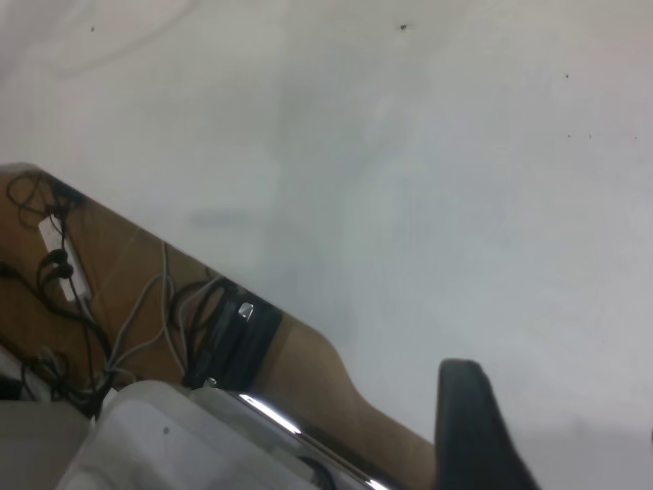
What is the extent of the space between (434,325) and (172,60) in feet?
1.069

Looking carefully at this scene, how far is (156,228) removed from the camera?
51.4 centimetres

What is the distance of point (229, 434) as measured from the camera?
81.3 centimetres

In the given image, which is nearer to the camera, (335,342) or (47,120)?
(335,342)

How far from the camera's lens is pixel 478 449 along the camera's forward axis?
3.59 inches

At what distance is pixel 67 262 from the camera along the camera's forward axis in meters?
1.637

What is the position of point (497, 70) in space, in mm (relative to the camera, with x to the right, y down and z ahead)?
(132, -134, 468)

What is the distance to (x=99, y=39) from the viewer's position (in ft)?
1.906

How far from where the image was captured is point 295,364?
143.0 cm

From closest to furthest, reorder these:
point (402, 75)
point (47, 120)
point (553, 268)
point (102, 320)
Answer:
point (553, 268)
point (402, 75)
point (47, 120)
point (102, 320)

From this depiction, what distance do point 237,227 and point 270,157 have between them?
0.206 ft

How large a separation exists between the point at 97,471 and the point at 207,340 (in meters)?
0.678

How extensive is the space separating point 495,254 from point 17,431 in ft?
3.344

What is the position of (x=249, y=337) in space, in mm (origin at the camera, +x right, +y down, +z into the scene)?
(-168, 205, 1460)

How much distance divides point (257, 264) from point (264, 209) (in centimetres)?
4.5

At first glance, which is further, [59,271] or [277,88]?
[59,271]

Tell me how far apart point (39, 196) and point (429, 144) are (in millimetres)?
1514

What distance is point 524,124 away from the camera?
0.453 meters

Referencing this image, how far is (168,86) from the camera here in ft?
1.793

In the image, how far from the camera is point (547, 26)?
466 mm

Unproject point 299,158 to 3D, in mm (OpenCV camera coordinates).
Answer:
(-17, -73, 495)

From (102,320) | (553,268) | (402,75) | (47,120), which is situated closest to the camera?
(553,268)

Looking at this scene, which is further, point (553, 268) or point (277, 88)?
point (277, 88)
